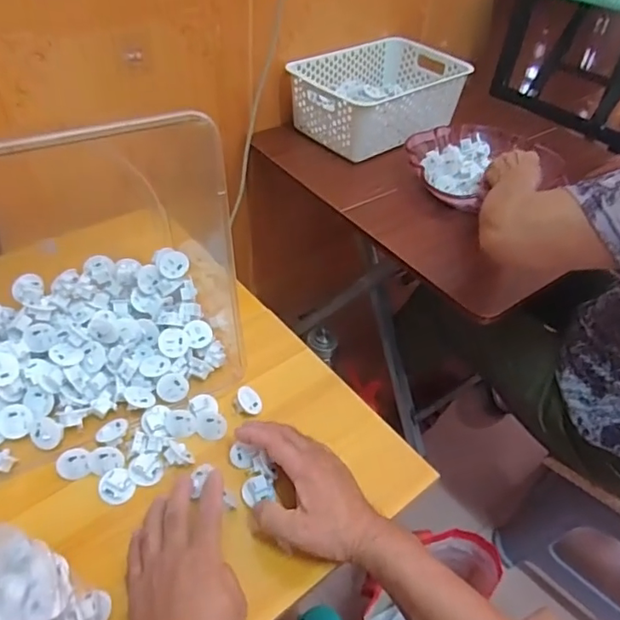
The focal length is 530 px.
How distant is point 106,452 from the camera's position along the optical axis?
50.6cm

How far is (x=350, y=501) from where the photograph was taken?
0.459 metres

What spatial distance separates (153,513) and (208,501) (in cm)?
5.6

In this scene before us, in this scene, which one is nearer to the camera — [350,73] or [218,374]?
[218,374]

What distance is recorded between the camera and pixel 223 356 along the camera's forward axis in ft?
1.989

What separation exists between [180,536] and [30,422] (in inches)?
8.20

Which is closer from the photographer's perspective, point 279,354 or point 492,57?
point 279,354

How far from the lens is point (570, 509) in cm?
82.3

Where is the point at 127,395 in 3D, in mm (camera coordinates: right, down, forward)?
(-189, 88, 546)

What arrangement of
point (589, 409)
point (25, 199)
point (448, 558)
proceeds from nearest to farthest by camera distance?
point (589, 409), point (25, 199), point (448, 558)

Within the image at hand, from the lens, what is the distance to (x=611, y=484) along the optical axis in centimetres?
70.2

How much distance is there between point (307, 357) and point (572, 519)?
1.757 feet

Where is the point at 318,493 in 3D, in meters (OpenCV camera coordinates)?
(0.008, 0.156, 0.450)

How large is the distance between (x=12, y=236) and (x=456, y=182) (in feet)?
2.218

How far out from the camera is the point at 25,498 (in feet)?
1.687

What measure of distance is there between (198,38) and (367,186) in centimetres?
34.5

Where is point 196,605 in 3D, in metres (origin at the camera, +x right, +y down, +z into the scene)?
(-0.083, 0.217, 0.389)

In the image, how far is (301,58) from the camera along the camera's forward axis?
3.103 ft

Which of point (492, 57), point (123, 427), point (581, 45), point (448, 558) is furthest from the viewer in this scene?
point (581, 45)

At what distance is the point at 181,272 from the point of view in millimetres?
595

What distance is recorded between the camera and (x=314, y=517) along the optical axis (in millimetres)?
440

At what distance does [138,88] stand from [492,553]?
2.794ft

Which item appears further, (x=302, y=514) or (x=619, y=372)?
(x=619, y=372)
